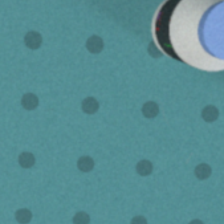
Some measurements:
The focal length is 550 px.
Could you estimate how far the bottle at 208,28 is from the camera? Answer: The camera is 276 mm from the bottle at 208,28.
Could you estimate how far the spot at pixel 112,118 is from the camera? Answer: The camera is 398 mm from the spot at pixel 112,118.
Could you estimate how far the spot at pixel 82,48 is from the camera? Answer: The camera is 388 mm from the spot at pixel 82,48.
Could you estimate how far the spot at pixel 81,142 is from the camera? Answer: The camera is 399 mm from the spot at pixel 81,142.
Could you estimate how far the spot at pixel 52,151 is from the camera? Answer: The camera is 399 mm from the spot at pixel 52,151.
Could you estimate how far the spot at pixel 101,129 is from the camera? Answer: The camera is 399 mm from the spot at pixel 101,129.
